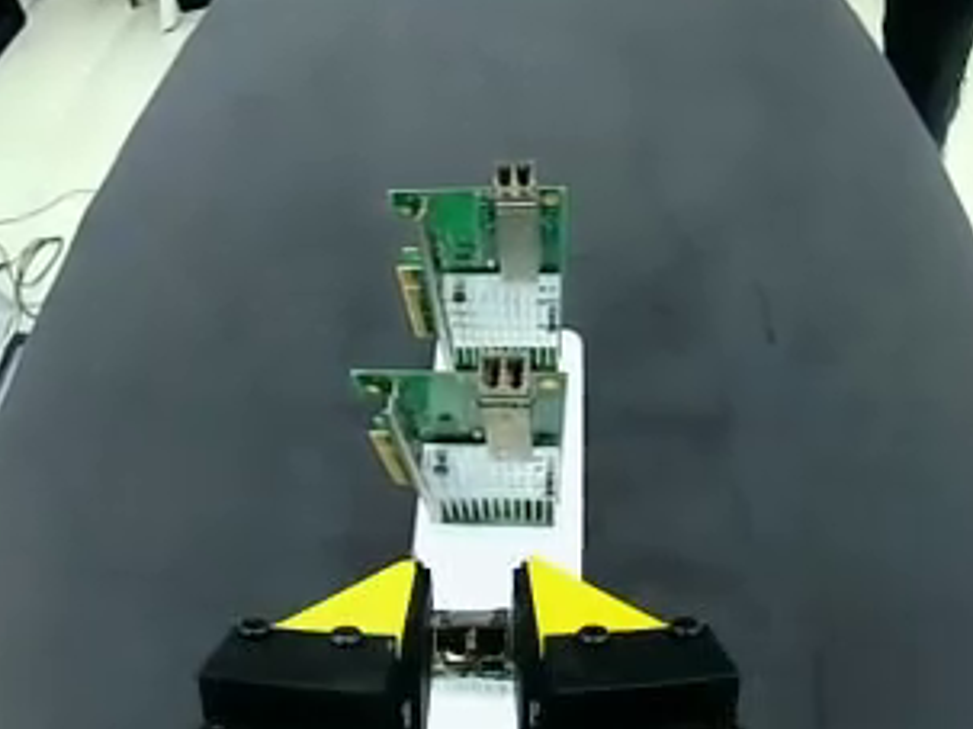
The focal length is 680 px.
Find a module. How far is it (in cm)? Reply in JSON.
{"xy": [480, 277], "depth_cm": 27.3}
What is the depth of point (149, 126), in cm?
53.2
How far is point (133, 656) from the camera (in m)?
0.286
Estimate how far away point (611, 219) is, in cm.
42.0
